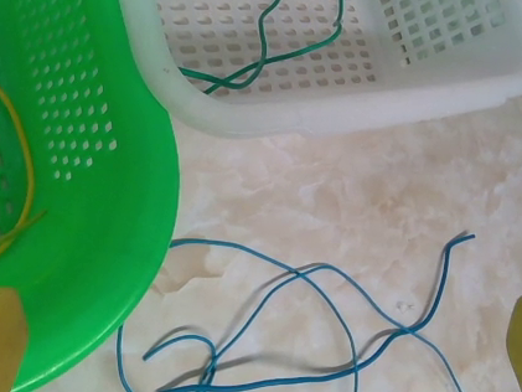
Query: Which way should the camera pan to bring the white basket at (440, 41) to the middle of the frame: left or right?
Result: right
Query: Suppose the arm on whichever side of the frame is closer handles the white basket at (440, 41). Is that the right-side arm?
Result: yes
